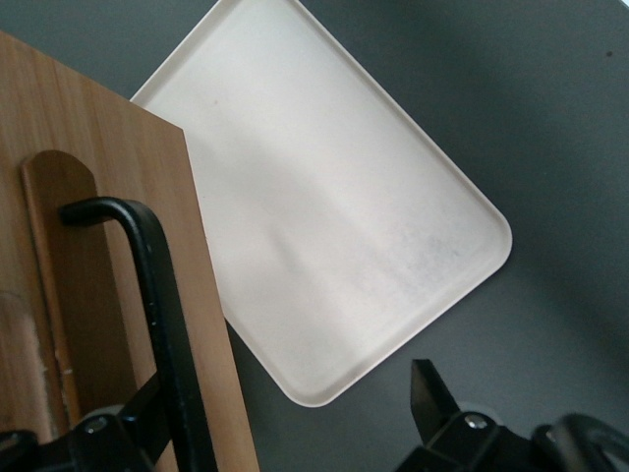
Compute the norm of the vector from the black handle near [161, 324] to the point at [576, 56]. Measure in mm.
393 millimetres.
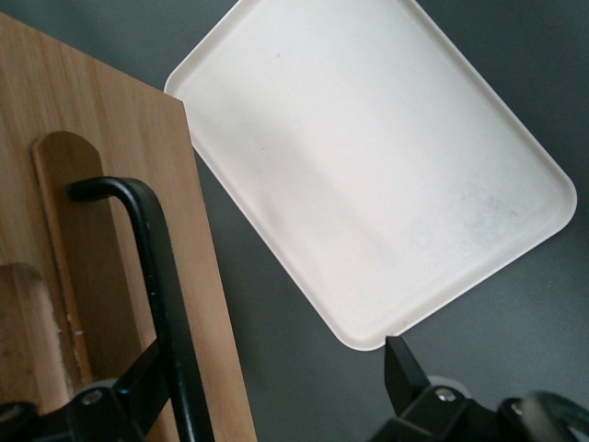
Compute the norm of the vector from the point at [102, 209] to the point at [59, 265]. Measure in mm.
32 millimetres.
